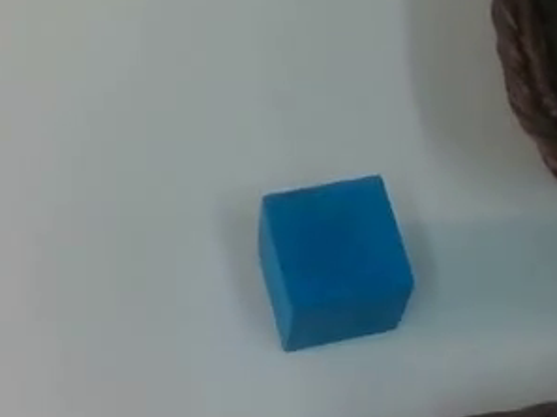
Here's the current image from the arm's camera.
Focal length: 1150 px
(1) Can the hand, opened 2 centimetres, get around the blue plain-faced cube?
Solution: nope
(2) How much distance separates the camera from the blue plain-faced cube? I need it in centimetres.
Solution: about 43.8 centimetres
